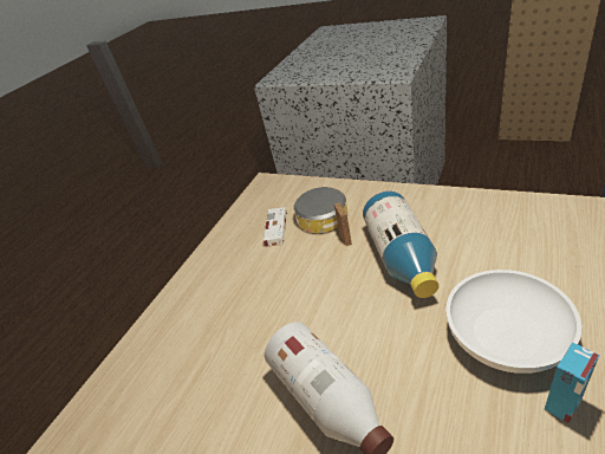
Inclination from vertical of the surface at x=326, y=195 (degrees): 90°
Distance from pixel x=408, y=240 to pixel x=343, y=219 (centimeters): 11.2 centimeters
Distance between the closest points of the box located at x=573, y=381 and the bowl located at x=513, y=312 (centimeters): 0.5 centimeters
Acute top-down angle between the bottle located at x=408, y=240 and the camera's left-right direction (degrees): 81°
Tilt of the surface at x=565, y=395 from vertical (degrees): 0°
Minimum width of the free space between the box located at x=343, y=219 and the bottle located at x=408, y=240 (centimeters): 2.5 centimeters
